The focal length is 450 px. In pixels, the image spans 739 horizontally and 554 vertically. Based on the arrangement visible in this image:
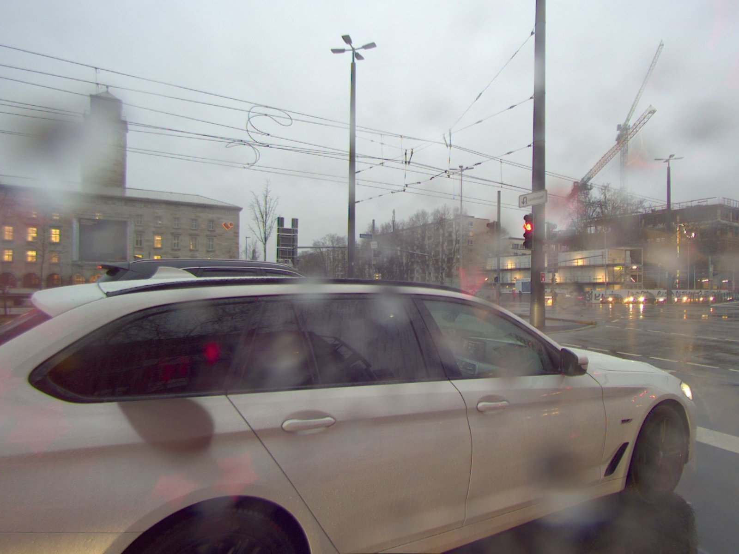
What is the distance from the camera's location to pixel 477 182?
14945 millimetres

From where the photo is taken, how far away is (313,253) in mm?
2255

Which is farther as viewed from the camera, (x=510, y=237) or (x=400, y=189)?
(x=400, y=189)

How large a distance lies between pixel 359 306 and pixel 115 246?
53739 millimetres

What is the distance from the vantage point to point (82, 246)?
157ft

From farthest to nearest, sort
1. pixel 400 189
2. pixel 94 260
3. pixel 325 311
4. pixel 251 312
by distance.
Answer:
pixel 94 260
pixel 400 189
pixel 325 311
pixel 251 312

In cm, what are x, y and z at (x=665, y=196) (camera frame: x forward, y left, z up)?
(4500, -3051, 798)

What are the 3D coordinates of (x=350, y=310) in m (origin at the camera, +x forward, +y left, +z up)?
(2.28, 0.09, -0.16)

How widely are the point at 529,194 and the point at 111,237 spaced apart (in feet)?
154

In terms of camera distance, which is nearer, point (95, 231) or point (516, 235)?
point (516, 235)

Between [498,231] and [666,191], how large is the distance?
39347 mm

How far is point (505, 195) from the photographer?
1494 centimetres

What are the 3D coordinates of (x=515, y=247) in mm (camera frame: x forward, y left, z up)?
(15010, -4916, 951)

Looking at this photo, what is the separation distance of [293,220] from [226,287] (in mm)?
42008

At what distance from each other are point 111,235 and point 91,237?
1.72 meters

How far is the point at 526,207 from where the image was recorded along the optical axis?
47.7 feet

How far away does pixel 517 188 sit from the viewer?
14812 mm

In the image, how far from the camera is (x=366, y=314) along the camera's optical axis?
2306 millimetres

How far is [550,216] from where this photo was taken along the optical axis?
14191mm

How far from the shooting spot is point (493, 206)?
588 inches

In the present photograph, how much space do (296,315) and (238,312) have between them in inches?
10.7

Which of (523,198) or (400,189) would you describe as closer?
(523,198)

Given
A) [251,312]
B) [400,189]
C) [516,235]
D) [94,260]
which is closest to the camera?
[251,312]
